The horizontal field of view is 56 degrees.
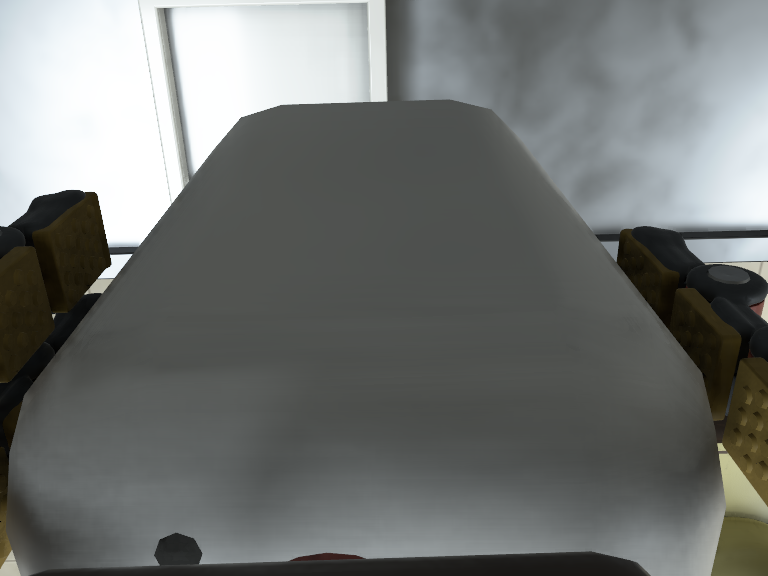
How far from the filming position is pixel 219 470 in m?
0.10

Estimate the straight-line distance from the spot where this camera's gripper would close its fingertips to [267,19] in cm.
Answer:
40.4

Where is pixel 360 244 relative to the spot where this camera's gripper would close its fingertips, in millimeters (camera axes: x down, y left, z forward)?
(-6, 0, -34)

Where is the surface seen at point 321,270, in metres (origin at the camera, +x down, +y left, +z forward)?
(-0.003, 0.011, 0.124)

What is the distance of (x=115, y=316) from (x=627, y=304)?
0.08m

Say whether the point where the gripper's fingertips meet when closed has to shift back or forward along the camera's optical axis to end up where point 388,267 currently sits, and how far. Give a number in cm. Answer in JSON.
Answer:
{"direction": "back", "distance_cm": 4.4}

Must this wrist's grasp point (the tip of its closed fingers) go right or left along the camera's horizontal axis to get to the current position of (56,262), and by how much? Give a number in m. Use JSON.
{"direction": "left", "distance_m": 0.061}

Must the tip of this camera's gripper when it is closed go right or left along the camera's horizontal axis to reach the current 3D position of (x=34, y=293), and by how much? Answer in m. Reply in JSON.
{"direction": "left", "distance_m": 0.061}

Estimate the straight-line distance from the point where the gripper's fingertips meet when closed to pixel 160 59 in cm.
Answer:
40.7

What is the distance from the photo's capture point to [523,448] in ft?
0.32

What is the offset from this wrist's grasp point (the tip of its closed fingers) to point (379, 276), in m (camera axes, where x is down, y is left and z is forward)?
(0.000, -0.003, -0.047)

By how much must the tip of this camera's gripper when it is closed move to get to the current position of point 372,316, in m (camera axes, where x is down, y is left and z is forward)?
(0.006, -0.002, -0.059)

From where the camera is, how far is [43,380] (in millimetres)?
115

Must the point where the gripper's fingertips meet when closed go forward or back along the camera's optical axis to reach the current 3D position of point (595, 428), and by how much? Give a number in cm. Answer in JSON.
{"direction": "back", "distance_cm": 7.0}

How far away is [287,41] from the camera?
0.52 m

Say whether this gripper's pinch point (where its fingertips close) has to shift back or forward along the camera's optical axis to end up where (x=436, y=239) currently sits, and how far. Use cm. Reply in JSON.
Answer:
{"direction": "back", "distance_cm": 3.3}

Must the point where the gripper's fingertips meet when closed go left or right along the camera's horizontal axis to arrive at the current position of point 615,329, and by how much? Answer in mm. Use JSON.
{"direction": "right", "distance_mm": 40}

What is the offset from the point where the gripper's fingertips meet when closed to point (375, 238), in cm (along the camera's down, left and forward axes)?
(-0.8, -0.3, -3.2)

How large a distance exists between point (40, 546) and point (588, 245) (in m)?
0.11

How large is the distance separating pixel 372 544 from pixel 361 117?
0.538ft
